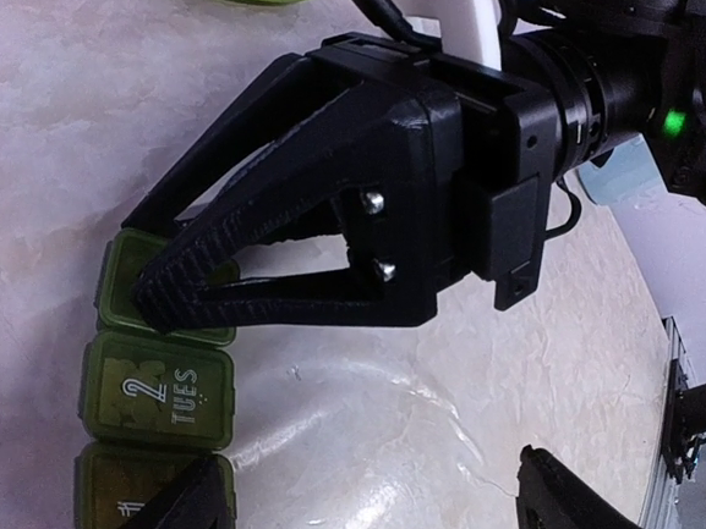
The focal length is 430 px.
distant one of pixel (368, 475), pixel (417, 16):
Pixel (368, 475)
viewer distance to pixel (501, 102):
9 centimeters
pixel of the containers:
(157, 391)
